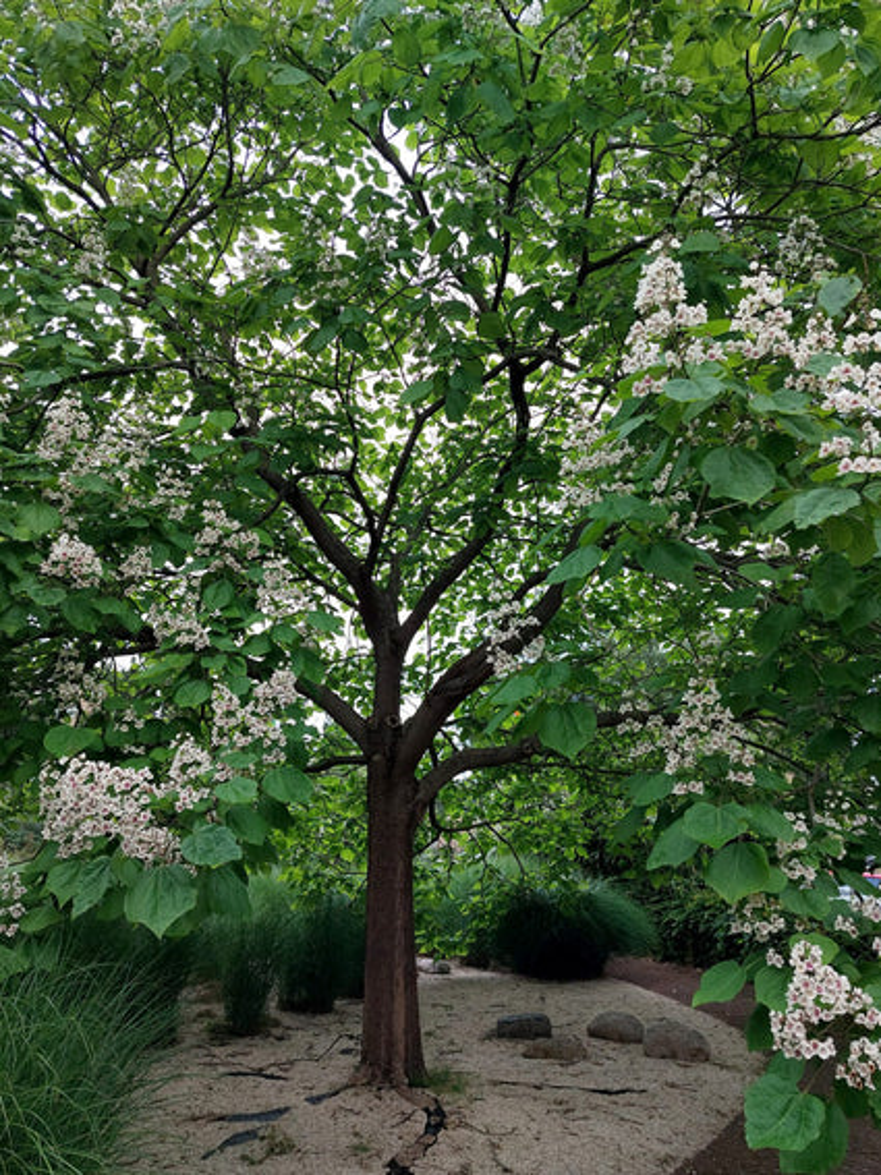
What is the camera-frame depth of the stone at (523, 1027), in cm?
566.0
